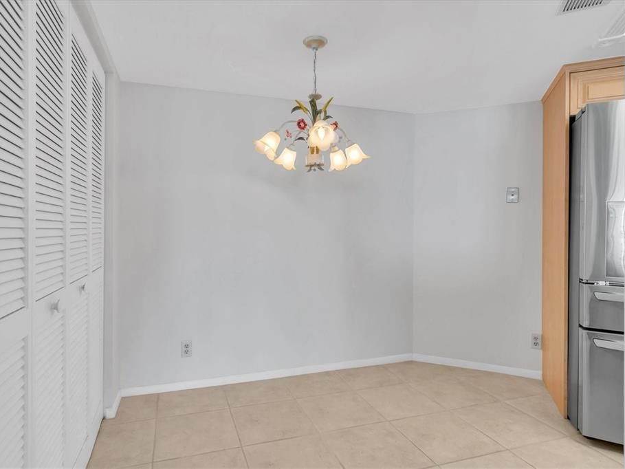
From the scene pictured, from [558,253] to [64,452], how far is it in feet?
10.0

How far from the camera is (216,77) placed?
2.89 m

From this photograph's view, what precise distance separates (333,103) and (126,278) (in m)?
2.13

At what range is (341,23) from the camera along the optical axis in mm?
2168

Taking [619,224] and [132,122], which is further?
[132,122]

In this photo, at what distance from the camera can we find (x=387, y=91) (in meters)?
3.19

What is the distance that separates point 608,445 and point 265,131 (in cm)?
301

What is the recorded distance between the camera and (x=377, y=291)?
372 centimetres

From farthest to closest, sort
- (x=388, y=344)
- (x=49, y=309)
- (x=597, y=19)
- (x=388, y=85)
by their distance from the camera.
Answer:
(x=388, y=344)
(x=388, y=85)
(x=597, y=19)
(x=49, y=309)

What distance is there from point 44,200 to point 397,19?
181 centimetres

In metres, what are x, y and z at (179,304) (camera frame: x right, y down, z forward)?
(-0.99, 0.52, 3.08)

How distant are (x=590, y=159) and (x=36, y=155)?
8.91ft

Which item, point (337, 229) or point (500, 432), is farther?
point (337, 229)

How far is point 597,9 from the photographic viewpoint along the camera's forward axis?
2.03m

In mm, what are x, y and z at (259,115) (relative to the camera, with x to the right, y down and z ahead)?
(-419, -936, 3290)

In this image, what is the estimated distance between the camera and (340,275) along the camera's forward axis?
11.8 feet

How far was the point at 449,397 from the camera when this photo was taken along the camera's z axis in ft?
9.86

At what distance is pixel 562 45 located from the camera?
242 centimetres

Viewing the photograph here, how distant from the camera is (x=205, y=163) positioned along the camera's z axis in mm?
3140

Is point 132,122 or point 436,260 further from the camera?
point 436,260

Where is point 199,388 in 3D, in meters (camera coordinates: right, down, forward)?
(-0.85, 1.15, 3.12)

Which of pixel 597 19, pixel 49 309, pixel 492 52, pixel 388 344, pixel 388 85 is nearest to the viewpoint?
pixel 49 309

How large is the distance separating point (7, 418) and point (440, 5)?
2310 millimetres
